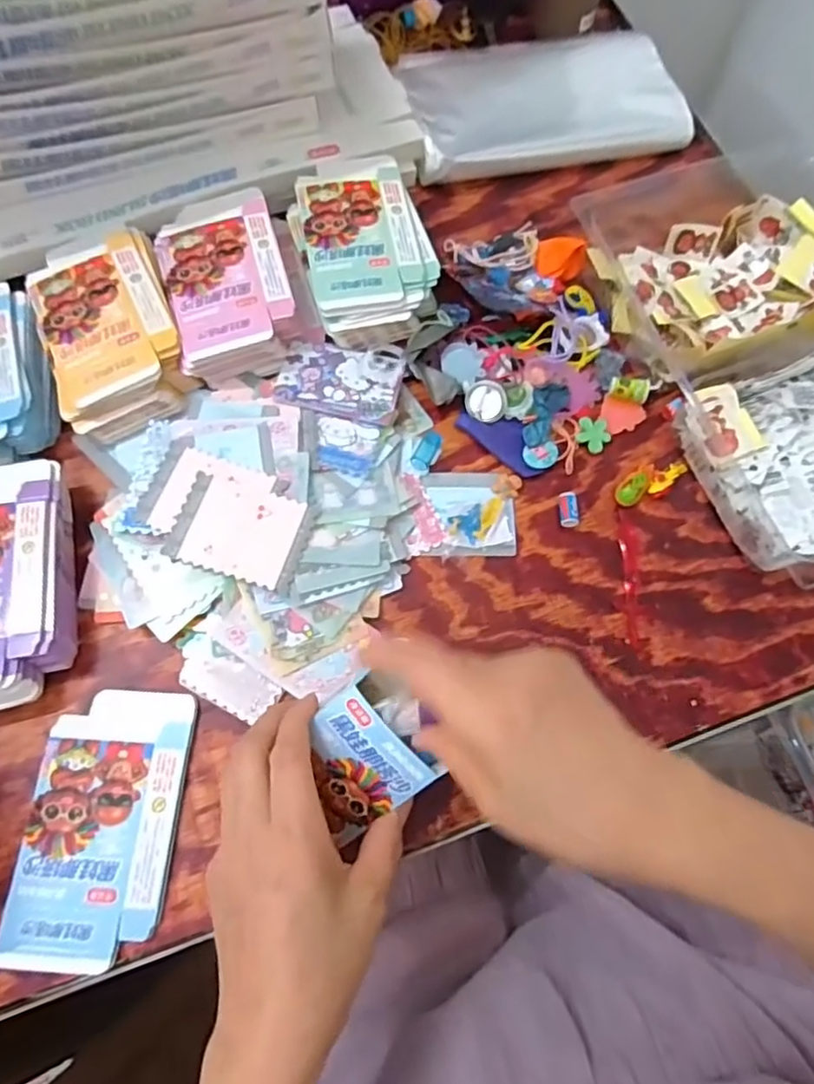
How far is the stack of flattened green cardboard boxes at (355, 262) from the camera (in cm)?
50.0
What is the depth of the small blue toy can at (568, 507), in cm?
44.8
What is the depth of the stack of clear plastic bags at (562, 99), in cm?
57.8
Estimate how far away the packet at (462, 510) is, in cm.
44.6
